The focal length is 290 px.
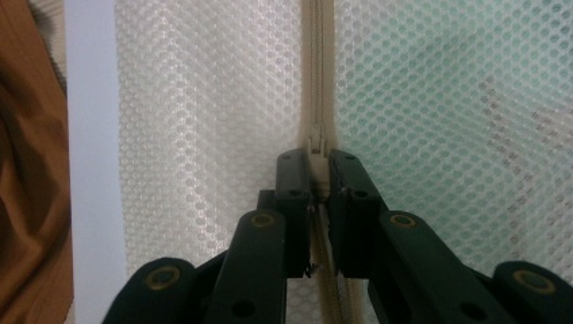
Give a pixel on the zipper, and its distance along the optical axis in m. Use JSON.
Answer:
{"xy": [314, 66], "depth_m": 0.098}

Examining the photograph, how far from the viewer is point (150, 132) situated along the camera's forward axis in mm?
121

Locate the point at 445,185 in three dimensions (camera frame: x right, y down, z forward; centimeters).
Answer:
(6.3, 1.0, 11.6)

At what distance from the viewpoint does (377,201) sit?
7.2 cm

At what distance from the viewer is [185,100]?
120 mm

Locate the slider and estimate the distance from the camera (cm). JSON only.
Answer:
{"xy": [315, 162], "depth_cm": 9.8}

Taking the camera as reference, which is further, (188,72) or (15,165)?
(15,165)

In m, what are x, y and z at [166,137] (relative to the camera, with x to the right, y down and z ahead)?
(-0.049, -0.010, 0.120)

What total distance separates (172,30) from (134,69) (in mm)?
23

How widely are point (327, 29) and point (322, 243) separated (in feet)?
0.231

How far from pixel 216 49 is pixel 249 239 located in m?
0.088

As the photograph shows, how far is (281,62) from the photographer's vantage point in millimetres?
113

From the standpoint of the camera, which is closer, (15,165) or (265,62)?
(265,62)

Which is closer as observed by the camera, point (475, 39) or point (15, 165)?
point (475, 39)

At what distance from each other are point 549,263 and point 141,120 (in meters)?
0.173

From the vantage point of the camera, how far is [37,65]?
187mm

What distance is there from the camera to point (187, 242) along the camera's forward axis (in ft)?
0.385

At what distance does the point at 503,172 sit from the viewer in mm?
113

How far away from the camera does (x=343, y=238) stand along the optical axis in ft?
0.246
